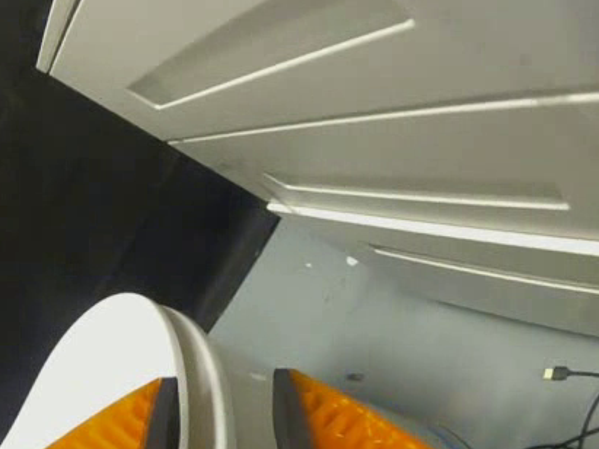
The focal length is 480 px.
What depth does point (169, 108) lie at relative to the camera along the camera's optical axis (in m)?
0.249

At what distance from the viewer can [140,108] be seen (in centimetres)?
27.8

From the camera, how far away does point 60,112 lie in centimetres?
73.0

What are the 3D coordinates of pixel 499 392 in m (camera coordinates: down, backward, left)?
(0.156, -0.343, -0.166)

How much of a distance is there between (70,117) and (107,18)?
2.189ft

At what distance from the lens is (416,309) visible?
438mm

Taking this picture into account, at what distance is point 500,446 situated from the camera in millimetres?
317

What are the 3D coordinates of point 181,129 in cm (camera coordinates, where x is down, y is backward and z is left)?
(-6.8, -28.3, 7.2)

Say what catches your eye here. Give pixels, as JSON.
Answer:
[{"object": "pale floor", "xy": [381, 331]}]

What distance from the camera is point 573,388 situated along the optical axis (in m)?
0.300

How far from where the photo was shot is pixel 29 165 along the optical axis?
72.3 centimetres

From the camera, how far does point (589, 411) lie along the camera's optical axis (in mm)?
282

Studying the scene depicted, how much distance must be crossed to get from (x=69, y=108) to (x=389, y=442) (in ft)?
2.670
